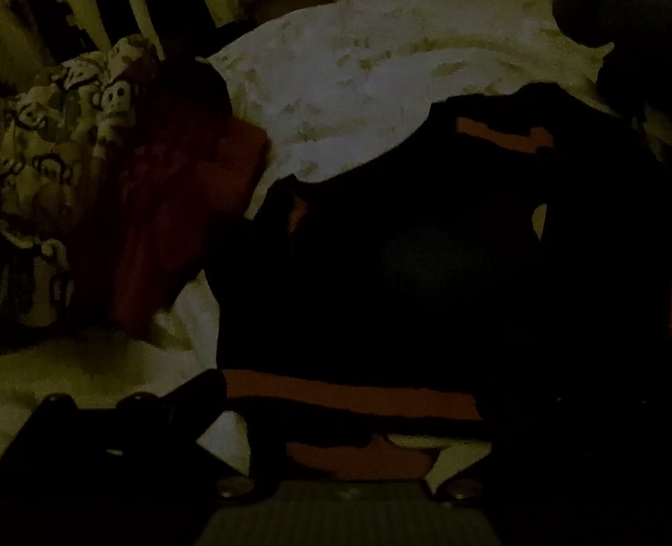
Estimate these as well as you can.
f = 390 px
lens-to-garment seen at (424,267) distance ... 27.2 centimetres.
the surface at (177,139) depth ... 39.9 centimetres.
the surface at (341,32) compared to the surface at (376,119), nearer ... The surface at (376,119).
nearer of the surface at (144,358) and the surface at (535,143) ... The surface at (535,143).
